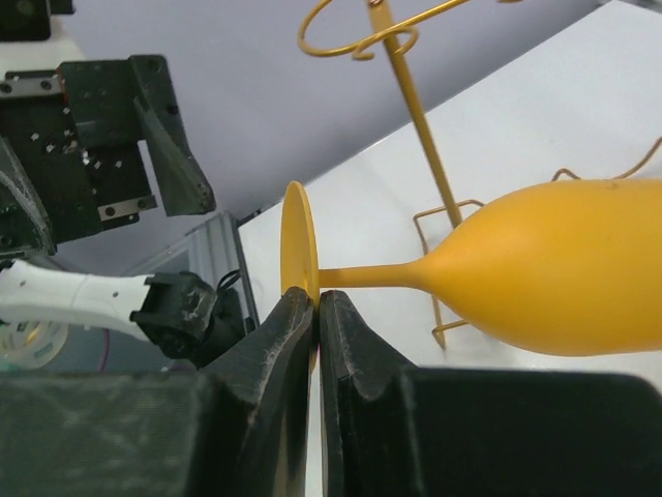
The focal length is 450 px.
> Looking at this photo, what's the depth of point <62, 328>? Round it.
0.78 m
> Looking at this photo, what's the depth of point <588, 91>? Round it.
0.60 m
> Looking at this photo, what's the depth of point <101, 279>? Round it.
0.52 m
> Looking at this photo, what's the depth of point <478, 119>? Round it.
0.66 m
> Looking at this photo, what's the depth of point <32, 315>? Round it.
0.52 m
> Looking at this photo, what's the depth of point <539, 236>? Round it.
0.17 m
